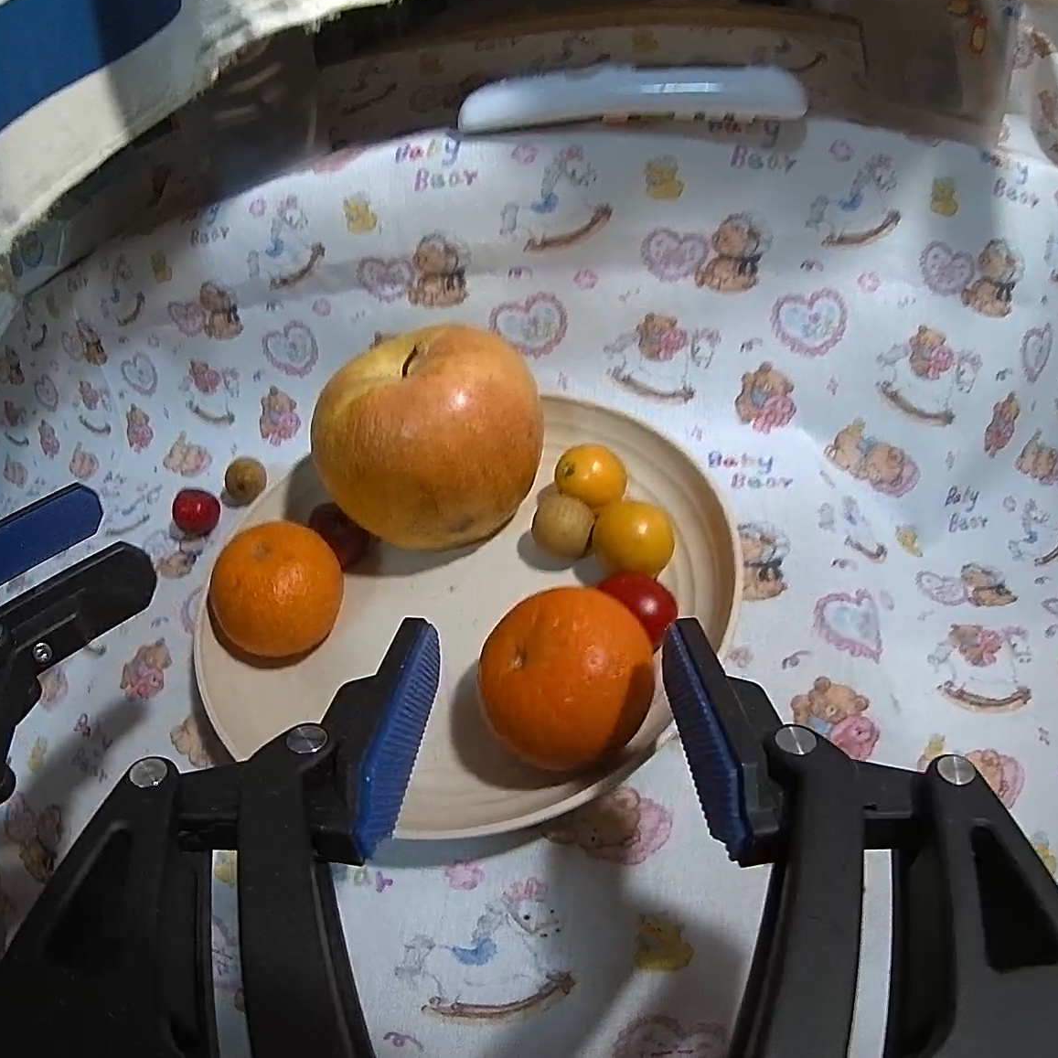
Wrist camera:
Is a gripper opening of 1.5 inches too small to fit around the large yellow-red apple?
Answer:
Yes.
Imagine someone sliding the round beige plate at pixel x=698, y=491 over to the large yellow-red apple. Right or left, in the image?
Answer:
Left.
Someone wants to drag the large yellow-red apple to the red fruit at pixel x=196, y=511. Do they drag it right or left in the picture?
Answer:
Left.
